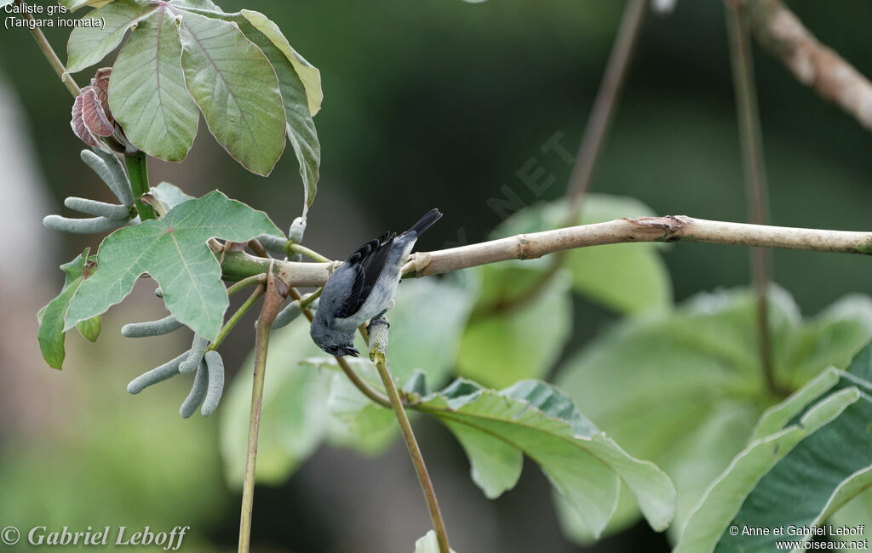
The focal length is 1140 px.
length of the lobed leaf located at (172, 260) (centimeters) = 13.4
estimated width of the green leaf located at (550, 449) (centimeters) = 9.2
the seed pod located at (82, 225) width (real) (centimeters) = 1.0
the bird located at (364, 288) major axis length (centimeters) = 11.7
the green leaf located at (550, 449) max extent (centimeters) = 20.4
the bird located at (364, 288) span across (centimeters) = 4.2
